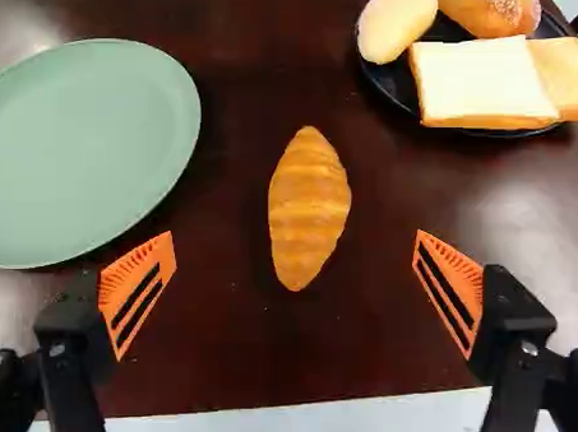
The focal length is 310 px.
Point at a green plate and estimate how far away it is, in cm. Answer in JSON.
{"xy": [63, 153], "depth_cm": 29.5}
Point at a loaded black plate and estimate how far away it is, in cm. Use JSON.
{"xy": [387, 79], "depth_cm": 33.1}
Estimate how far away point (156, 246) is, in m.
0.162
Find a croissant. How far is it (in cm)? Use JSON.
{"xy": [309, 209], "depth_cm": 22.7}
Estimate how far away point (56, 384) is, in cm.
9.2
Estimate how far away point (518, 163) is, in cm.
29.2
